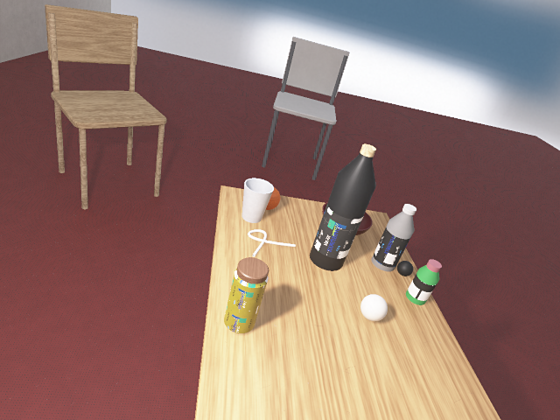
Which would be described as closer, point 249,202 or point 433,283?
point 433,283

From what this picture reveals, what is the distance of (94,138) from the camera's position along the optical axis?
2.593 metres

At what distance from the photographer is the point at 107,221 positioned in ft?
6.265

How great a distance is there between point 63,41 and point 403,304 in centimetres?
191.0

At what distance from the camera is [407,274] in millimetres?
977

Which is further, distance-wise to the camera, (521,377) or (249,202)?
(521,377)

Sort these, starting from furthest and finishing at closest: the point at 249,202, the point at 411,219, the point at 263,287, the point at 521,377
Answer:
the point at 521,377
the point at 249,202
the point at 411,219
the point at 263,287

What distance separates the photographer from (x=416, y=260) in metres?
2.270

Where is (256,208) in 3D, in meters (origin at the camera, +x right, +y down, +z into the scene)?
(-0.060, -0.003, 1.008)

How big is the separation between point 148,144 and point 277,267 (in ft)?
6.865

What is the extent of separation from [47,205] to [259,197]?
142.9 cm

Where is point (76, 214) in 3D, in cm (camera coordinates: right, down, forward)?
(-99.5, 2.4, 190.0)

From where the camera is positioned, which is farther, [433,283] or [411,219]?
[411,219]

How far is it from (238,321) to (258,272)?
0.357 ft

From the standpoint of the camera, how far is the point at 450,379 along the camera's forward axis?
2.462 ft

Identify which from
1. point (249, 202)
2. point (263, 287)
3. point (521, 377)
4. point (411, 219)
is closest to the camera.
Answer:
point (263, 287)

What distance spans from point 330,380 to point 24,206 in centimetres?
179.3

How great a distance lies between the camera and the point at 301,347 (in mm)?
730

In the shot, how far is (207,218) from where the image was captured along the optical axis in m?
2.133

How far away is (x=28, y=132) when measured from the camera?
245.5 centimetres

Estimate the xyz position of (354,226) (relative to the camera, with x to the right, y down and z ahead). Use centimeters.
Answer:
(17.0, 3.7, 88.2)

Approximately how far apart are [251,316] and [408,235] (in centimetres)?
45.3

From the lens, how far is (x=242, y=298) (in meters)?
0.671
